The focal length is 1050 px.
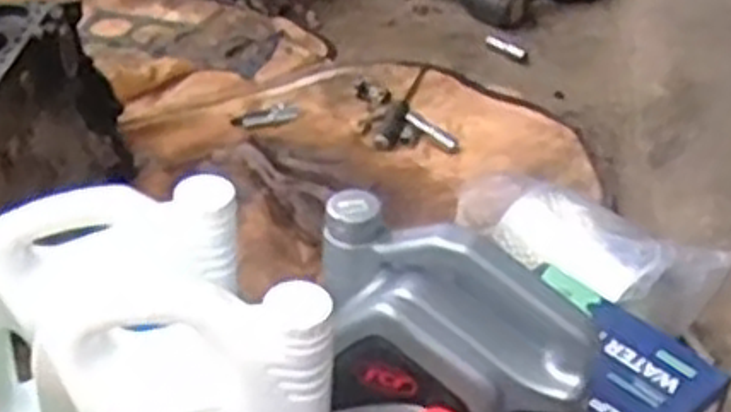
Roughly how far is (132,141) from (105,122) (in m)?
0.089

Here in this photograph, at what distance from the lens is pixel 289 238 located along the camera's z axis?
3.997 ft

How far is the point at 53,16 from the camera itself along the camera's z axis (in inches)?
46.93

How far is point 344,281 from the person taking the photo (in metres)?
0.845

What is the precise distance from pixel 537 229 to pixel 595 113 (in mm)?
486

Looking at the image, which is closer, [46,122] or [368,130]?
[46,122]

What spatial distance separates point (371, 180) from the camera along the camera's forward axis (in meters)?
1.374

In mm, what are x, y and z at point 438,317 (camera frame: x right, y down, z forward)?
(56, 86, 824)

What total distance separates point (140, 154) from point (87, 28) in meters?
0.405

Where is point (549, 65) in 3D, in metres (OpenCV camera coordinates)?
(0.293, -0.224, 1.694)

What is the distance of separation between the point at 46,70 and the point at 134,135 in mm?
227

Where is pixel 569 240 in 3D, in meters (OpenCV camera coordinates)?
(0.215, 0.036, 1.122)

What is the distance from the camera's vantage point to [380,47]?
5.600 ft

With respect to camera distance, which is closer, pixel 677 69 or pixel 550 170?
pixel 550 170

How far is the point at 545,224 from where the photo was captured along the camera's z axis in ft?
3.721

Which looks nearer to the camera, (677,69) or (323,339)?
(323,339)

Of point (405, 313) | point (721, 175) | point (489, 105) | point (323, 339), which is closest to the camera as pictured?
point (323, 339)

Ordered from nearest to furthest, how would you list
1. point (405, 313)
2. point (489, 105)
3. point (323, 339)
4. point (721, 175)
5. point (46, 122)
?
point (323, 339) < point (405, 313) < point (46, 122) < point (721, 175) < point (489, 105)

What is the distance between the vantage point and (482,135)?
4.782 feet

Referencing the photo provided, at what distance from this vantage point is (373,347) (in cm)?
83.4

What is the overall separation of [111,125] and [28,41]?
18.8cm

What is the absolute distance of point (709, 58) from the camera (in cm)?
158.9

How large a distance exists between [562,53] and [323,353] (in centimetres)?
108.4
